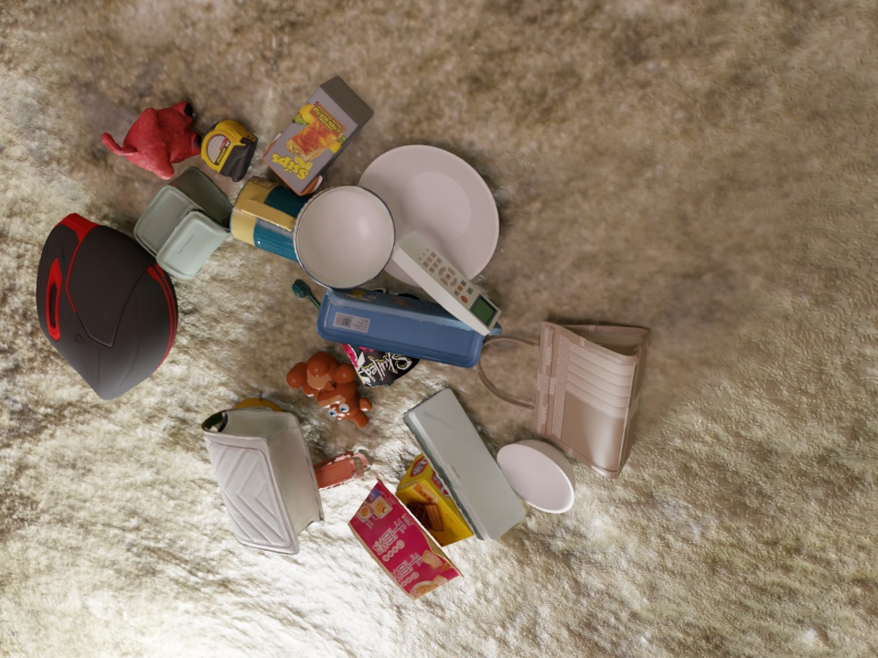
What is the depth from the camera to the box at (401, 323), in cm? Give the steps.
Edge pixels: (318, 309), (484, 342)
Actual span across the line of sight ≈ 19.8 cm
Span in the image = √((484 − 318)² + (342 − 309)²) = 169 px
Focal length ≈ 840 px
Depth = focal length × actual span / span in the image = 840 × 19.8 / 169 = 98.4 cm
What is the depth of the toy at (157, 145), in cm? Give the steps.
Edge pixels: (110, 151), (190, 105)
Actual span across the line of sight ≈ 11.5 cm
Span in the image = √((190 − 110)² + (151 − 105)²) = 92 px
Depth = focal length × actual span / span in the image = 840 × 11.5 / 92 = 105.0 cm
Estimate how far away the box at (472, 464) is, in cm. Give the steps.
Edge pixels: (425, 400), (507, 532)
Actual span across the line of sight ≈ 20.0 cm
Span in the image = √((507 − 425)² + (532 − 400)²) = 155 px
Depth = focal length × actual span / span in the image = 840 × 20.0 / 155 = 108.4 cm
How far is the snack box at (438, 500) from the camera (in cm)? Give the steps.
Edge pixels: (413, 458), (467, 538)
Actual span across the line of sight ≈ 13.0 cm
Span in the image = √((467 − 413)² + (538 − 458)²) = 97 px
Depth = focal length × actual span / span in the image = 840 × 13.0 / 97 = 112.6 cm
